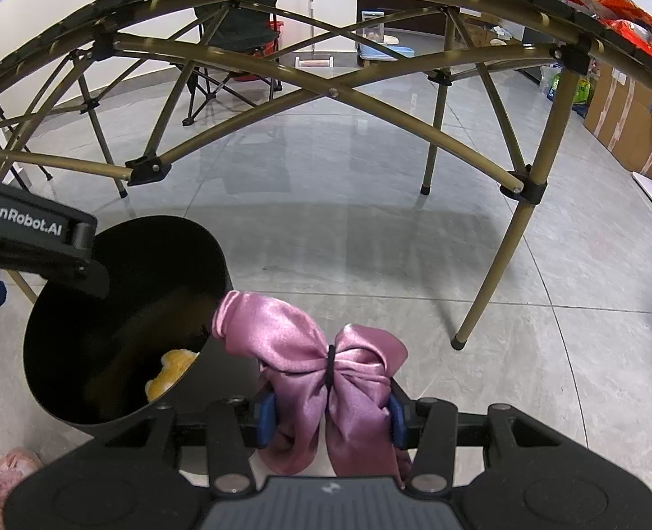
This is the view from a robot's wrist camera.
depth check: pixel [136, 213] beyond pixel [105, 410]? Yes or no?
Yes
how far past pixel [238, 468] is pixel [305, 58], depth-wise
152.6 centimeters
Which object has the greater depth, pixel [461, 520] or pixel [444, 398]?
Pixel [444, 398]
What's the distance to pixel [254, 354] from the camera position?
11.9 centimeters
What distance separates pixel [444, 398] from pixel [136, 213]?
81.2 centimeters
